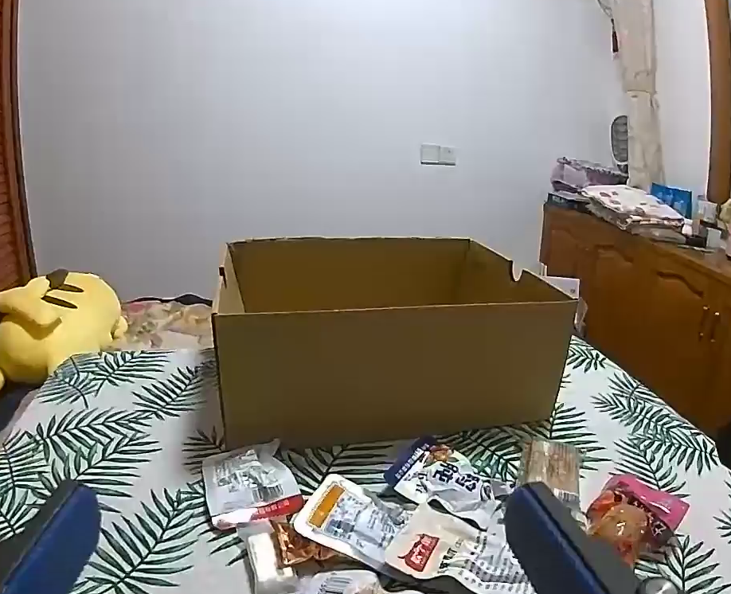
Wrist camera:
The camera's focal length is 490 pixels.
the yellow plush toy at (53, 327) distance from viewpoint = 87.7 cm
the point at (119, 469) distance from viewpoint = 33.8 cm
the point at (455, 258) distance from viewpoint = 61.9 cm
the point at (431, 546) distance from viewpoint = 27.3 cm
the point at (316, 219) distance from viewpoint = 219.0 cm
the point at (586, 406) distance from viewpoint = 47.6 cm
